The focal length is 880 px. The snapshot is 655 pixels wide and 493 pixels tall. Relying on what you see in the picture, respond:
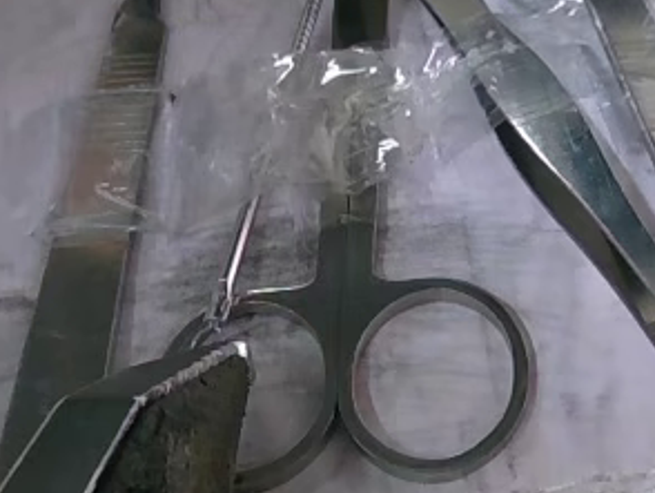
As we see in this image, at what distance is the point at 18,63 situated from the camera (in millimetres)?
156

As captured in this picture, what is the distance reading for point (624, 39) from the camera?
136 mm

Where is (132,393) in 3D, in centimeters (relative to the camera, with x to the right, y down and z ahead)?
(-1.7, 1.3, 7.8)

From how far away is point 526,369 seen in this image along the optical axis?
97 mm

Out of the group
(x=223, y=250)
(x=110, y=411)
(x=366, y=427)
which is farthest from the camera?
(x=223, y=250)

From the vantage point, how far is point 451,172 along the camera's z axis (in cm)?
12.0

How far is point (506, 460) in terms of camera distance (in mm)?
89

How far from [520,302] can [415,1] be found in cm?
6.8

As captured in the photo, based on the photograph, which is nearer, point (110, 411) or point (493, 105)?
point (110, 411)

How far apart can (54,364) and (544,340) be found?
0.193 ft

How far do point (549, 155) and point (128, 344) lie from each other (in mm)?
61

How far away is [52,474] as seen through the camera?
68mm

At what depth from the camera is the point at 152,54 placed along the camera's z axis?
0.153 m

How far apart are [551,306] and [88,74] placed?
89 millimetres

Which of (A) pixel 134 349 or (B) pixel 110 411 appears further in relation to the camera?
(A) pixel 134 349

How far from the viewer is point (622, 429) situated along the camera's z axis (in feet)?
0.294

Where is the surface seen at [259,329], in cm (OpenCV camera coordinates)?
(-0.8, 1.0, 10.9)

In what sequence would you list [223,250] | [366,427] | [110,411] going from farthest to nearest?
[223,250]
[366,427]
[110,411]

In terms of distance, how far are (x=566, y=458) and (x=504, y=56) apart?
0.230ft

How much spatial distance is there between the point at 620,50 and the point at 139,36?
0.080 meters

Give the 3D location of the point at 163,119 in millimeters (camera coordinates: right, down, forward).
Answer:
(-24, -19, 140)

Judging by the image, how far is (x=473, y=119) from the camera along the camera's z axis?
0.127m

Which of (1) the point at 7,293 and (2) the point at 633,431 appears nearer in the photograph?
(2) the point at 633,431
